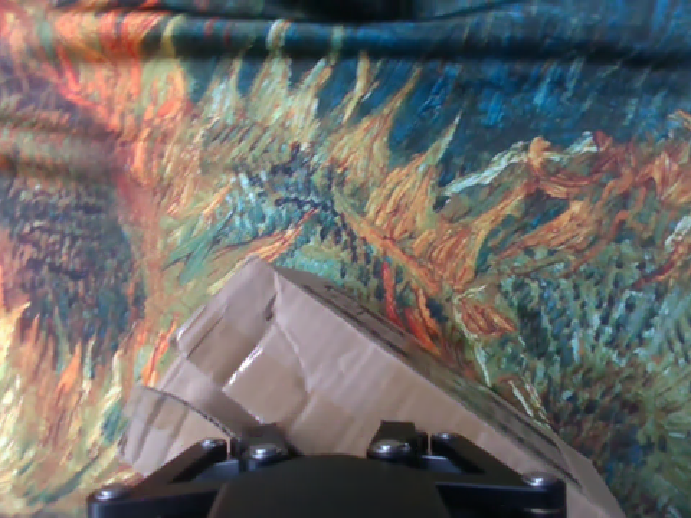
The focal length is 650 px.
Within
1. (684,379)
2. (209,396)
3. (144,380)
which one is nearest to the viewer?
(209,396)

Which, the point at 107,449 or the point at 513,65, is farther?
the point at 107,449

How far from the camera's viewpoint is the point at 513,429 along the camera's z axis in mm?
300

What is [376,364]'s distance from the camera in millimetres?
279

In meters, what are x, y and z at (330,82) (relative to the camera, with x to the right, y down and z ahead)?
(-0.010, -0.118, 0.436)

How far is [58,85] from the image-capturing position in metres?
0.46

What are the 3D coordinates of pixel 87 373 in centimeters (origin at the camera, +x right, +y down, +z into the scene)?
(-17.8, 7.9, 44.9)

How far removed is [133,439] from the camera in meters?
0.29

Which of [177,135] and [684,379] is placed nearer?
[684,379]

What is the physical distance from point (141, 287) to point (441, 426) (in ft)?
0.83

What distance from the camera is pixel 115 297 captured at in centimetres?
44.9

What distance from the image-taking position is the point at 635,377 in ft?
1.29

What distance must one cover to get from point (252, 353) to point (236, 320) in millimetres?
16

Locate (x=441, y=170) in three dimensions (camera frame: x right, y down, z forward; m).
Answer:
(0.062, -0.057, 0.422)

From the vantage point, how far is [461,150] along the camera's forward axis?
421 mm

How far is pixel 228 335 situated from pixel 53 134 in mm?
261

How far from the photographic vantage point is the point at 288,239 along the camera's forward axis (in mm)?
434

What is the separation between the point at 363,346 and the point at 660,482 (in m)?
0.23

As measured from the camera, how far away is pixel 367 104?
0.43 metres

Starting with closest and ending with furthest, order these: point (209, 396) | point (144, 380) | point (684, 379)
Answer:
point (209, 396)
point (684, 379)
point (144, 380)

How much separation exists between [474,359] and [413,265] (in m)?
0.07

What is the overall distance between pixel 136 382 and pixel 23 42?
0.25m

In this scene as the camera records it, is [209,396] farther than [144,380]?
No
